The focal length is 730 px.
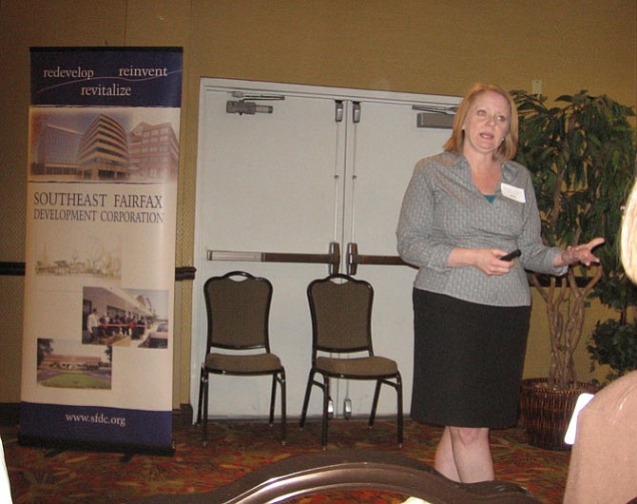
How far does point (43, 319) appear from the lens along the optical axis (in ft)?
13.3

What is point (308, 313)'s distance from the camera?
17.2 feet

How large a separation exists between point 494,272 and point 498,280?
0.12 m

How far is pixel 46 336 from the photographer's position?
4.06m

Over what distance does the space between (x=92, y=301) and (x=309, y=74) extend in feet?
7.45

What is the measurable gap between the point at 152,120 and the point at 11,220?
4.86 feet

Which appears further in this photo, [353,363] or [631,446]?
[353,363]

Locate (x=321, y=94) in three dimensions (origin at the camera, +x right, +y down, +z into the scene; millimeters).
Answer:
(24, -1137, 5238)

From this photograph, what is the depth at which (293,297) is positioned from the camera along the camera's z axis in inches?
206

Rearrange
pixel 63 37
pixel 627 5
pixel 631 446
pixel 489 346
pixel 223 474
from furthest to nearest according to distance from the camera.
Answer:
pixel 627 5, pixel 63 37, pixel 223 474, pixel 489 346, pixel 631 446

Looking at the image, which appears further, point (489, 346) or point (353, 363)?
point (353, 363)

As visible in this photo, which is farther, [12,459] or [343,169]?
[343,169]

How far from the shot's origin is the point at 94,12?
4.87m

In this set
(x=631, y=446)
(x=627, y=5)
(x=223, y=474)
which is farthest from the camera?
(x=627, y=5)

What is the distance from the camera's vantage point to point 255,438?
469cm

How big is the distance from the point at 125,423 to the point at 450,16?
3.65 metres

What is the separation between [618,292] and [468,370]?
2.87 m

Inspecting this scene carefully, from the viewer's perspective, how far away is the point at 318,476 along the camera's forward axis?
85 centimetres

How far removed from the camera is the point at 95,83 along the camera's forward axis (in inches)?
159

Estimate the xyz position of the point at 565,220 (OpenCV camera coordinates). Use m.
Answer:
(1.55, -0.20, 4.56)

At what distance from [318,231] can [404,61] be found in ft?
4.61

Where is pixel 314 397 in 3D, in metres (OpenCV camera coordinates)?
(-0.03, 1.05, 5.25)

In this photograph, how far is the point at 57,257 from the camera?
4047mm
